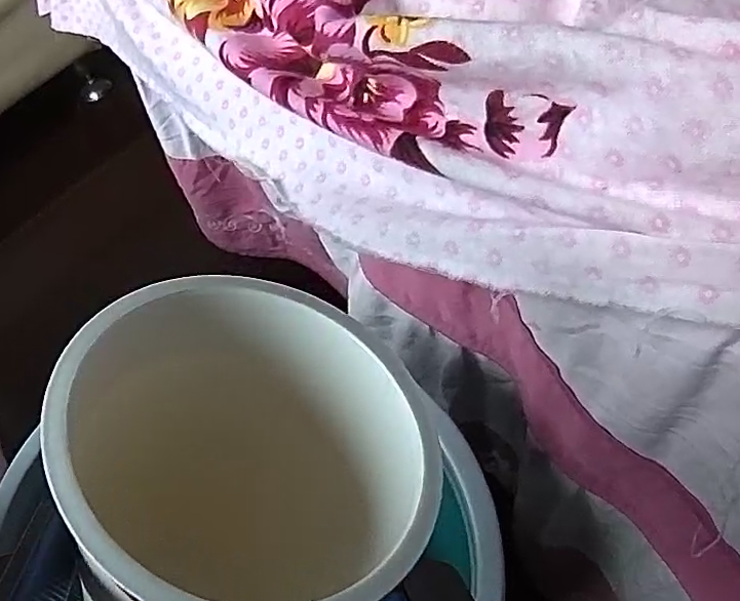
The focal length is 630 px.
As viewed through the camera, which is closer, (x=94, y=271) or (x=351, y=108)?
(x=351, y=108)

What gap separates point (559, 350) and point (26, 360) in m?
0.918

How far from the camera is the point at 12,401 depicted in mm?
868

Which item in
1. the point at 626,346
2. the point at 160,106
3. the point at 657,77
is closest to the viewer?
the point at 657,77

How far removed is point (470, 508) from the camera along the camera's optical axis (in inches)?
9.00

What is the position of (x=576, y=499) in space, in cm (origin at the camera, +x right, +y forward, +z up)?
(10.5, 28.8, -9.3)

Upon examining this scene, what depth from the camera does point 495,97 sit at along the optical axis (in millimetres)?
189

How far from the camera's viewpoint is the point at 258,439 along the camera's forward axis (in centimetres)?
11.8

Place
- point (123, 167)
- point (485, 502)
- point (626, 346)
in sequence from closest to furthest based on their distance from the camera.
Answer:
point (626, 346) → point (485, 502) → point (123, 167)

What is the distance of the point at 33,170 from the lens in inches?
43.73

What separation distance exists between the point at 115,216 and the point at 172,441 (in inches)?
39.77

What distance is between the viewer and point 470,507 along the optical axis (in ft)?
0.750

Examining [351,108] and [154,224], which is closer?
[351,108]

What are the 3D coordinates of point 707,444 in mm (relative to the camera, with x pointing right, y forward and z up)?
(114, 184, -43)

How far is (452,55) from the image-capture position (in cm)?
17.5

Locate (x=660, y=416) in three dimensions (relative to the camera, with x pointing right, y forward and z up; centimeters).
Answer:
(10.0, 19.5, -3.6)

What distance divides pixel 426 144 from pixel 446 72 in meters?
0.026

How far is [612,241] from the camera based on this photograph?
0.556ft

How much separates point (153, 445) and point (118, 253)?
95.3 centimetres

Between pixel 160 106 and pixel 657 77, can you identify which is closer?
pixel 657 77

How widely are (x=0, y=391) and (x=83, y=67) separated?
2.189 feet

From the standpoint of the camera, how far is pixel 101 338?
9.2 centimetres

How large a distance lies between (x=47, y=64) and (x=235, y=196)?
2.293 feet
